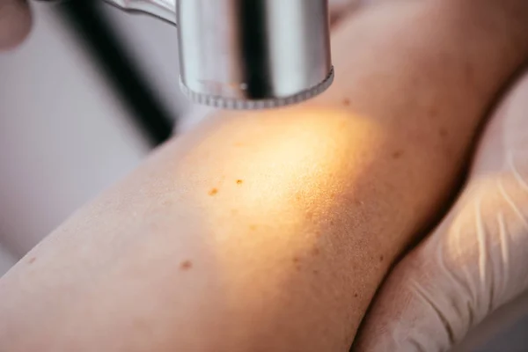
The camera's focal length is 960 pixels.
Report the longest visible dimension of the knurled metal ring at <257, 102>. I need it in millimetres. Roughly is fine. Answer in a sentence.
The estimated length of the knurled metal ring at <257, 102> is 30 mm.
How far off is the knurled metal ring at <257, 102> from whoever took this picture? I need it in millimetres. Roughly is fine. Answer in a sentence.
Seen from the camera, the knurled metal ring at <257, 102> lies at a depth of 206 mm.
